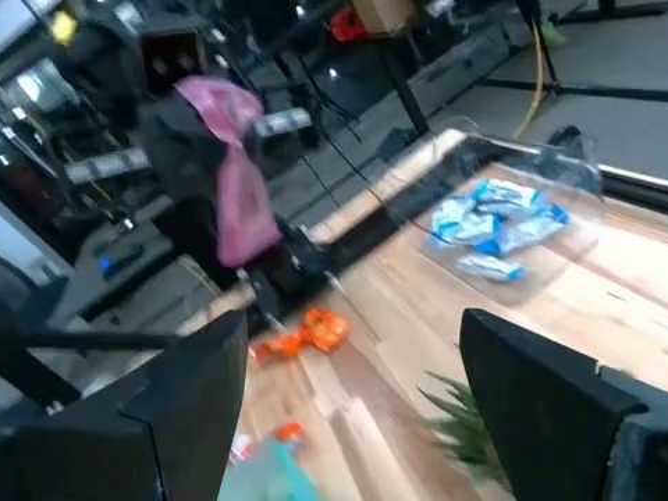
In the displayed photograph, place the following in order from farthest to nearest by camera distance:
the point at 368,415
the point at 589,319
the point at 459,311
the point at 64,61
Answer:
the point at 459,311, the point at 368,415, the point at 589,319, the point at 64,61

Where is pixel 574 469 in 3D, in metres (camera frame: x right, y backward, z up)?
(0.036, -0.068, -0.033)

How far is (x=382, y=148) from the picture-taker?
304.9 cm

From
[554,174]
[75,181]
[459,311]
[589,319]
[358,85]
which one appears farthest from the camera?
[358,85]

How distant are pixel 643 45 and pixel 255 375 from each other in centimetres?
285.1

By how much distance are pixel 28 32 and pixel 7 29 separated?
0.117 meters

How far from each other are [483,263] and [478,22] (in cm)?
358.3

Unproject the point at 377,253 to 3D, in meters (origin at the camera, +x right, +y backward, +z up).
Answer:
(0.065, -0.684, -0.005)

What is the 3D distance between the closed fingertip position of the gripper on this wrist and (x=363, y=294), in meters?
0.523

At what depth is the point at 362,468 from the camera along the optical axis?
0.429m

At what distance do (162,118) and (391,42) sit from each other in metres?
2.305

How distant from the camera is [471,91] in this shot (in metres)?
3.160

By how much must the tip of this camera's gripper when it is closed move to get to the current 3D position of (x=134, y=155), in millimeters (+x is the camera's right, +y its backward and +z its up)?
(-136, -177, 80)

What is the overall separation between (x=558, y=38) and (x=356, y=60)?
1432 millimetres

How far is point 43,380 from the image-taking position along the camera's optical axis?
60.5 cm

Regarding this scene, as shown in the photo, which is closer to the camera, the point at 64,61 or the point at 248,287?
the point at 64,61

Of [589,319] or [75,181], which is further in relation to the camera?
[589,319]

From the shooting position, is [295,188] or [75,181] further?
[295,188]

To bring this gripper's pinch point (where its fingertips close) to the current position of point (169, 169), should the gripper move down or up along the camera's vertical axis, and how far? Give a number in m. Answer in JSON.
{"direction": "up", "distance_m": 0.071}

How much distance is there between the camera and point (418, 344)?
20.03 inches

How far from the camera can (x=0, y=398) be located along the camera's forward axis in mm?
1799

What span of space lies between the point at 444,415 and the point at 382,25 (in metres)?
2.300

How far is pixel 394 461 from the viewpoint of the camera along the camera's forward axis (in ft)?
1.371

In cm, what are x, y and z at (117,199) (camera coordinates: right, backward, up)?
(-14.4, -29.5, 3.4)

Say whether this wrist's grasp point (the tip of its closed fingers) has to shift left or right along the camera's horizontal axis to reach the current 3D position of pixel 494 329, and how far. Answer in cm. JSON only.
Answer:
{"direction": "right", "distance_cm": 2.6}

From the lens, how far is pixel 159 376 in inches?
2.71

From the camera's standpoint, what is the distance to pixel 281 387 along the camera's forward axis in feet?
1.875
